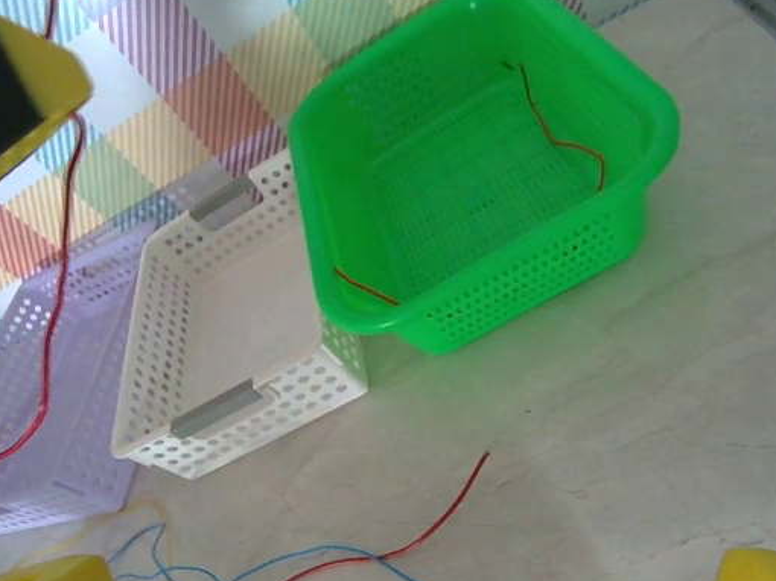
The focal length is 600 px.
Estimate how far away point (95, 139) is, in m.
0.68
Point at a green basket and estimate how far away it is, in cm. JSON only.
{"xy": [442, 200], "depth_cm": 57.3}
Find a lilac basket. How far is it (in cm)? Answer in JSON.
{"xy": [66, 476], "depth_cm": 51.3}
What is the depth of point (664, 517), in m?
0.33
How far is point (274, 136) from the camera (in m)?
0.70
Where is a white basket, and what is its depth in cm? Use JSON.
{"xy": [235, 359], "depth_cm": 59.9}
